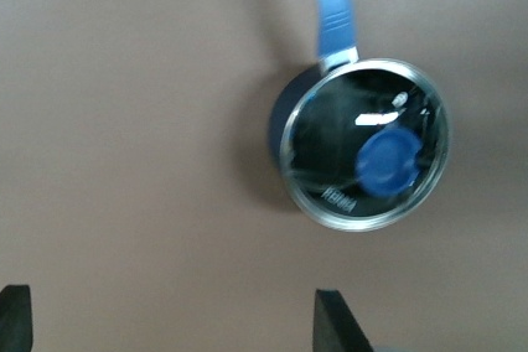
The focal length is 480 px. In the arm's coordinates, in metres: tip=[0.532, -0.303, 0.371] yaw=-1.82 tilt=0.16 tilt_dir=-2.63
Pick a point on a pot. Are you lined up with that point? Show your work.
Pot: at (363, 145)
Spot straight below the gripper: (155, 123)
Gap right in the picture ≈ 0.181 m
Gap up in the picture ≈ -0.005 m
Picture right, in the arm's axes = (cos(yaw), sin(yaw)) = (cos(-1.82), sin(-1.82)) = (-0.247, -0.969)
Picture up, in the arm's axes = (-sin(yaw), cos(yaw)) = (0.969, -0.247)
Move = gap right × picture right + gap up × picture up = 0.181 × (-0.247, -0.969) + (-0.005) × (0.969, -0.247) = (-0.050, -0.174) m
Goal = tip + move = (0.532, -0.303) + (-0.050, -0.174) = (0.482, -0.477) m
Length of the move = √((-0.050)² + (-0.174)²) = 0.181 m
Lined up (within 0.02 m)? 0.181 ≥ 0.02, so no
